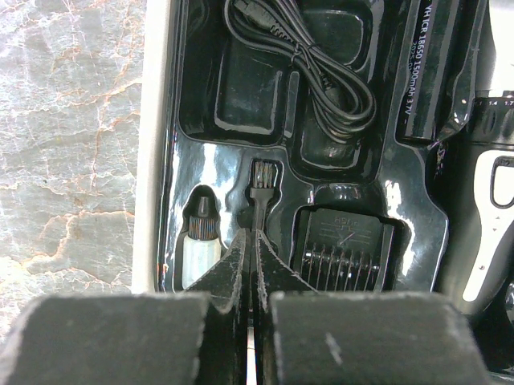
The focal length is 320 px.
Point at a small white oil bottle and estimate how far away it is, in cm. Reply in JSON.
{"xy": [201, 241], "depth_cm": 16.6}
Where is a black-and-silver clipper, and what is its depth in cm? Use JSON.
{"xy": [489, 217], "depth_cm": 14.3}
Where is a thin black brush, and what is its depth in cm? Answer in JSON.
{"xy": [260, 189], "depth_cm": 15.6}
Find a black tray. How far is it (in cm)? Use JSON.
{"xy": [241, 89], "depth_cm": 19.2}
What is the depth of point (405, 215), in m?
0.148
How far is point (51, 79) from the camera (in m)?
0.222
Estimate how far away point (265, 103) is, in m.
0.190
